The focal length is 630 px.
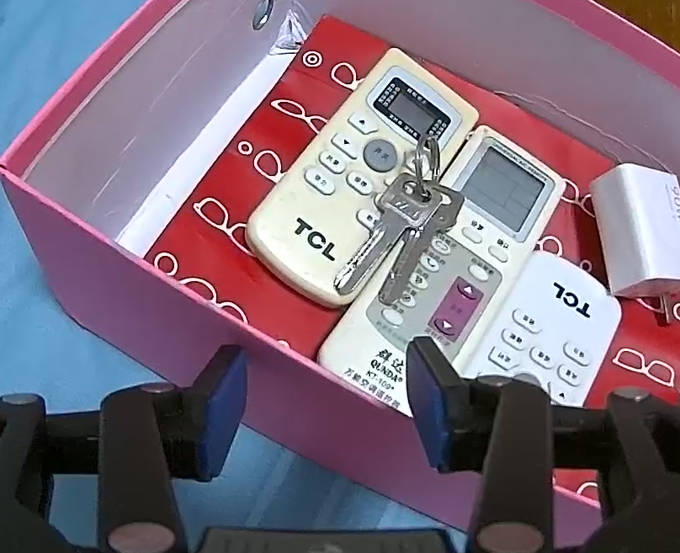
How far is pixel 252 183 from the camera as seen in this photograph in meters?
0.26

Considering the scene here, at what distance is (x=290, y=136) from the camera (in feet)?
0.91

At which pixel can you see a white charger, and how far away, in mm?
(646, 234), 259 mm

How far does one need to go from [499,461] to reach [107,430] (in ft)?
0.18

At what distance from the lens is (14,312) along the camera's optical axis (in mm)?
237

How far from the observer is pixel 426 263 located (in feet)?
0.84

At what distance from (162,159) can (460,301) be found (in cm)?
13.9

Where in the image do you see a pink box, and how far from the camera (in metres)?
[113, 264], 0.160 metres

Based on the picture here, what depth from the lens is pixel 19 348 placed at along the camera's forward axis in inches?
9.12

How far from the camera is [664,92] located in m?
0.26

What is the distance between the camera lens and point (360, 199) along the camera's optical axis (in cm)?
26.3

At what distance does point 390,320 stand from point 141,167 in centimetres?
11.8

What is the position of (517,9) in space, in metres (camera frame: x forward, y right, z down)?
(0.261, 0.082, -0.120)

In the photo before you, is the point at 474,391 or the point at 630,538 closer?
the point at 630,538

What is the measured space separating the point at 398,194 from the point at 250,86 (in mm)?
102

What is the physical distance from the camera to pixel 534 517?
6.8 cm

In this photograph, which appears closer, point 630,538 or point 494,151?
point 630,538

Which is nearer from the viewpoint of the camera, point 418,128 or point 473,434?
point 473,434

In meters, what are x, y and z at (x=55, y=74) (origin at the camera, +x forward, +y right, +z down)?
(0.287, -0.146, -0.101)
